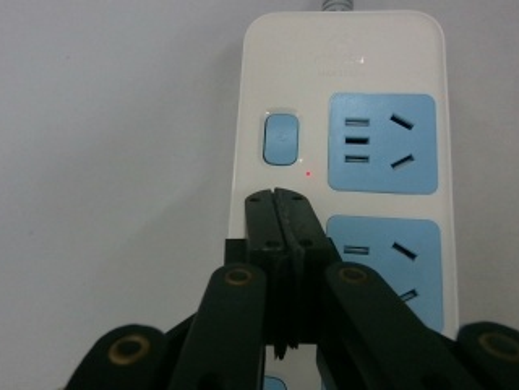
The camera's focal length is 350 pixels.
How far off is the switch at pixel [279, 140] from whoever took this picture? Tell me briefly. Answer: The distance from the camera to the switch at pixel [279, 140] is 12.3 centimeters.
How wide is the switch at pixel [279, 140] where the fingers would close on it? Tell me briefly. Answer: The width of the switch at pixel [279, 140] is 1.1 centimeters.
